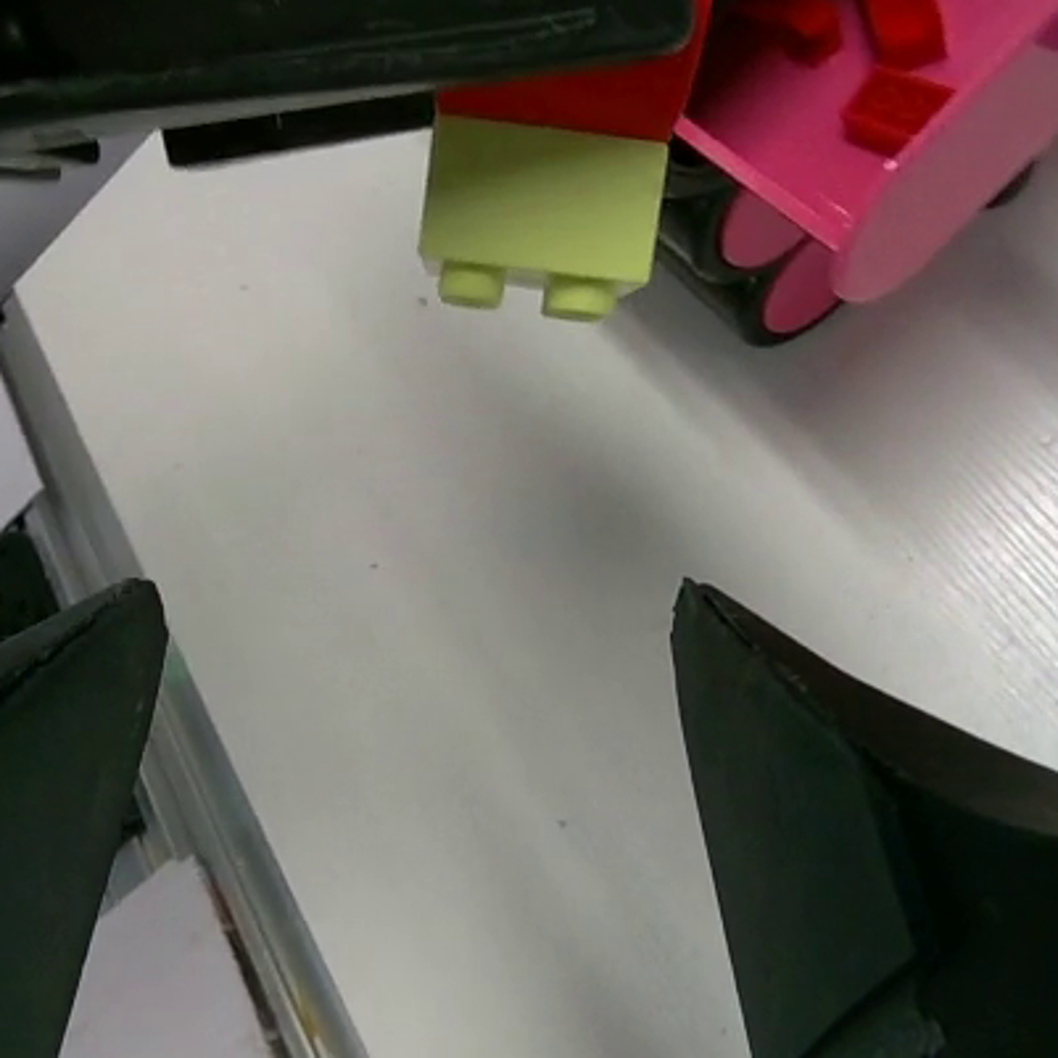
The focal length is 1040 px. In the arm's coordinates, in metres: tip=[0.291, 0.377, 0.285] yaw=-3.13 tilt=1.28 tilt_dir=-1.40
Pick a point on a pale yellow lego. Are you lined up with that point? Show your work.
Pale yellow lego: pixel (539, 207)
Spot straight below the gripper: (792, 768)
Gap right in the picture: about 0.028 m, ignoring height (the point only appears left of the landing spot because of the viewpoint)
Gap up in the picture: about 0.049 m
Picture right, in the arm's axes = (cos(yaw), sin(yaw)) = (cos(-3.13), sin(-3.13)) = (-1.000, -0.012)
Picture up, in the arm's axes = (-sin(yaw), cos(yaw)) = (0.012, -1.000)
Move = gap right * picture right + gap up * picture up = 0.028 * (-1.000, -0.012) + 0.049 * (0.012, -1.000) = (-0.027, -0.049) m
Target = tip + move = (0.291, 0.377) + (-0.027, -0.049) = (0.264, 0.328) m
Length of the move = sqrt((-0.027)^2 + (-0.049)^2) = 0.056 m
Lined up (within 0.02 m)? 0.056 >= 0.02, so no
